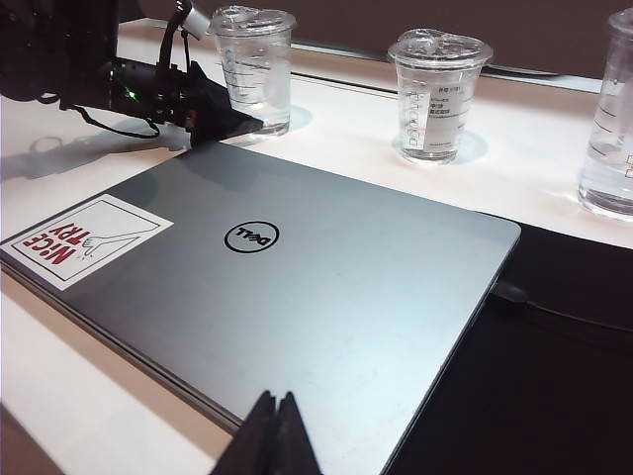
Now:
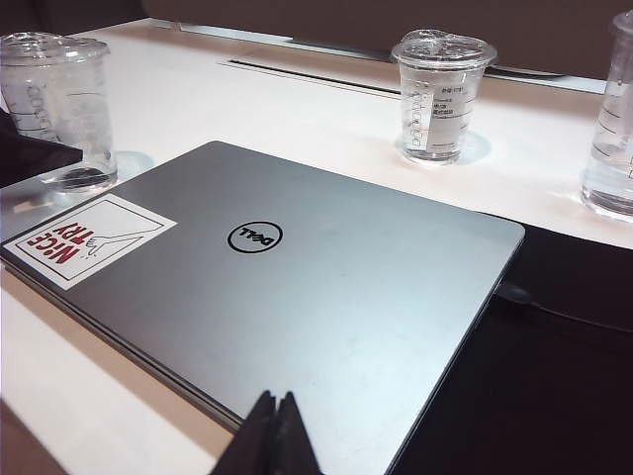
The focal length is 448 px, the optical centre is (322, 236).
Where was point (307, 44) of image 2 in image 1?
[307, 44]
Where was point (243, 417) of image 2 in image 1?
[242, 417]
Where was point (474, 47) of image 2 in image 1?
[470, 47]
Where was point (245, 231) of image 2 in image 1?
[242, 230]
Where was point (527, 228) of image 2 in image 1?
[524, 227]
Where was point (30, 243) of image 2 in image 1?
[26, 244]
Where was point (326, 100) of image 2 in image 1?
[324, 100]
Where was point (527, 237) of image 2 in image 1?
[522, 236]
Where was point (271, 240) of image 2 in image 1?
[268, 240]
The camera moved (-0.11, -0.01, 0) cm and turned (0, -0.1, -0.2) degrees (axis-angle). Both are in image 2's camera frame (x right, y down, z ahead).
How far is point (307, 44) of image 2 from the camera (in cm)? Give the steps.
Same point in image 1: (307, 44)
Lens distortion: small
Corrected for the turn = (307, 44) rotated by (0, 0.1, 0.2) degrees = (308, 44)
Shift in x = 308 - 307 = 1 px, too small to triangulate
Depth ≈ 90.8 cm
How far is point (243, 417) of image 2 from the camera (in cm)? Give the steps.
Same point in image 1: (242, 417)
Lens distortion: small
Corrected for the turn = (242, 417) rotated by (0, 0.1, 0.2) degrees = (242, 417)
Shift in x = 242 - 243 = -1 px, too small to triangulate
Depth ≈ 21.3 cm
